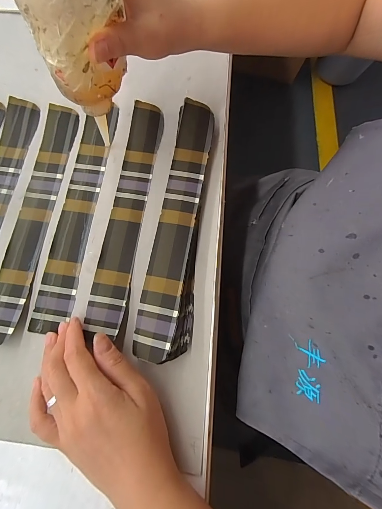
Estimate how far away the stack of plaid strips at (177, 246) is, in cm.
26.7
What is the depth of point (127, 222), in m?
0.28
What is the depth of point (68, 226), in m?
0.28
